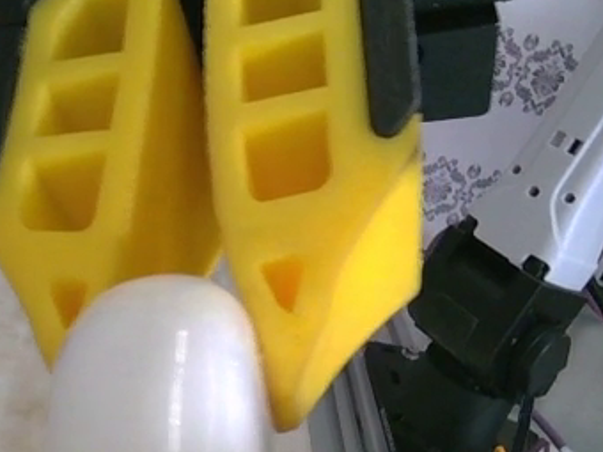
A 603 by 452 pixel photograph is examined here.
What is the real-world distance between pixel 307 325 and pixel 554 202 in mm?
330

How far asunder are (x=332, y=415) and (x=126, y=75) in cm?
42.7

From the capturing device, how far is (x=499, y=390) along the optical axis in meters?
0.414

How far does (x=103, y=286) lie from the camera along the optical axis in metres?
0.080

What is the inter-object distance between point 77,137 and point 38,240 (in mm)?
14

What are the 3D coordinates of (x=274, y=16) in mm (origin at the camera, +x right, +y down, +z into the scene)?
(-4, -29, 100)

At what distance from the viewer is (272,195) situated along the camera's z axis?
0.093 m

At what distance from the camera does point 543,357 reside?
1.277 feet

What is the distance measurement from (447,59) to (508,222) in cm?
27.0

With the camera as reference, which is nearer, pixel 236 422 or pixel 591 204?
pixel 236 422

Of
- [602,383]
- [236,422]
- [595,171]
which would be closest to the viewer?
[236,422]

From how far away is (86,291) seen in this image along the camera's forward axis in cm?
8.1

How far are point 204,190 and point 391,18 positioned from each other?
0.118ft

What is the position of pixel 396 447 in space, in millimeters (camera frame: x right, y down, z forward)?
(60, 142, 450)

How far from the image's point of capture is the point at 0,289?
482 millimetres

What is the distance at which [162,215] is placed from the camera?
0.091 metres

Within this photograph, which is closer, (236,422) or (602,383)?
(236,422)

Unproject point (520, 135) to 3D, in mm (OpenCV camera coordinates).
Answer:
(215, -89, 734)

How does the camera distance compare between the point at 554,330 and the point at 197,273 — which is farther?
the point at 554,330

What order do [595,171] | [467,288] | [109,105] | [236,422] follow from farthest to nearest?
[467,288], [595,171], [109,105], [236,422]

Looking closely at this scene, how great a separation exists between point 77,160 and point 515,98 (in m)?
0.682

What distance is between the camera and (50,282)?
8.2 cm

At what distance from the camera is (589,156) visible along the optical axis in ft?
1.230
